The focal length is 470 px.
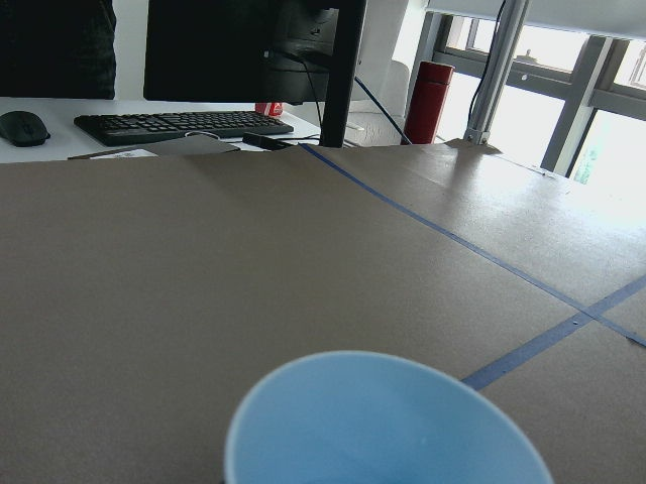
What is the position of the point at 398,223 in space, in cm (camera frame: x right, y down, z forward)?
(7.5, -1.7, 46.7)

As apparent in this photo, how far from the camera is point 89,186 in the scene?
421 millimetres

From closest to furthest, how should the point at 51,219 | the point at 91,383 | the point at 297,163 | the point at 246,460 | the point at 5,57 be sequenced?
the point at 246,460, the point at 91,383, the point at 51,219, the point at 297,163, the point at 5,57

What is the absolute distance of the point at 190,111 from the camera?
3.462 ft

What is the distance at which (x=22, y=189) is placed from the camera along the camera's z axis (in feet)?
1.284

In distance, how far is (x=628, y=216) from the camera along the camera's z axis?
626mm

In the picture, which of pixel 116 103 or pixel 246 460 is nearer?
pixel 246 460

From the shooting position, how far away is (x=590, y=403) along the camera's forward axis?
0.271 metres

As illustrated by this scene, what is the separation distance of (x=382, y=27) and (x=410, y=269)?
2.066 feet

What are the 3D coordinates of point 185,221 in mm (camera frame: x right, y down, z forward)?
(-116, -16, 391)

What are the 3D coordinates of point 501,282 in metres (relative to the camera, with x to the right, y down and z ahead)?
(0.149, 0.036, 0.390)

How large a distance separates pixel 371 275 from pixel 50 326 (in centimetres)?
21.7

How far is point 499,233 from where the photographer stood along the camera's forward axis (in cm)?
49.0

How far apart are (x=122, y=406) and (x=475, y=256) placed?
0.322 meters

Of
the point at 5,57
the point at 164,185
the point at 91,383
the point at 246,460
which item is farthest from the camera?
the point at 5,57

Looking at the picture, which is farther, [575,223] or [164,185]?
[575,223]

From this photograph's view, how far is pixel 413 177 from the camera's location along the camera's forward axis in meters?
0.611

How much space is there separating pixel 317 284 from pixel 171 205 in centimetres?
16.5

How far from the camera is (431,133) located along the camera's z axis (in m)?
0.867

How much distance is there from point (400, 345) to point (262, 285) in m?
0.102

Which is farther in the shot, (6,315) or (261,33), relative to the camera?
(261,33)

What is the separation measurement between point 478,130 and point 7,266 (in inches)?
29.37

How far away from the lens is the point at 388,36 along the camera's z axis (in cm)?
89.2
